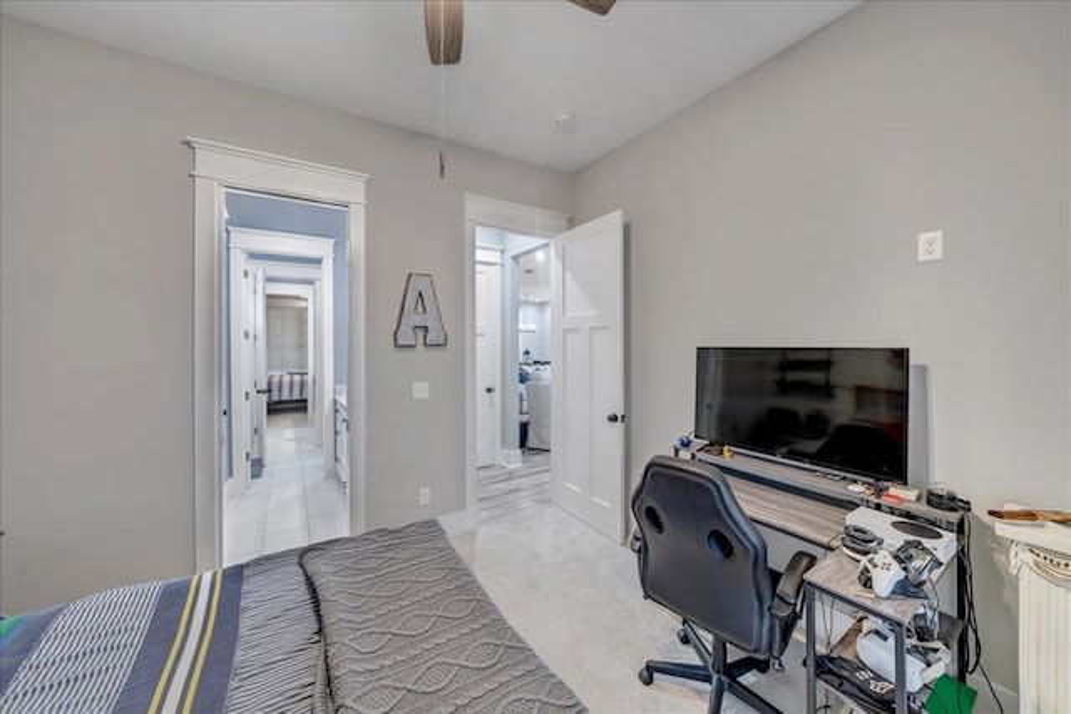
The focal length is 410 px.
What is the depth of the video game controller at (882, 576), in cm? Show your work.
Edges: (863, 558), (896, 585)
Real span: about 12.2 cm
Span in pixels = sqrt((896 - 863)^2 + (585 - 558)^2) = 43 px
Depth = focal length * real span / span in pixels = 410 * 12.2 / 43 = 116.3 cm
